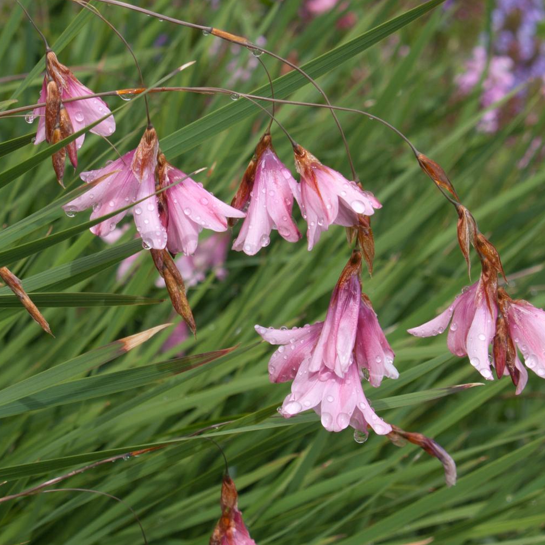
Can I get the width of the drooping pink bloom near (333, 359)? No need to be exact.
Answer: My estimate is 0.04 m.
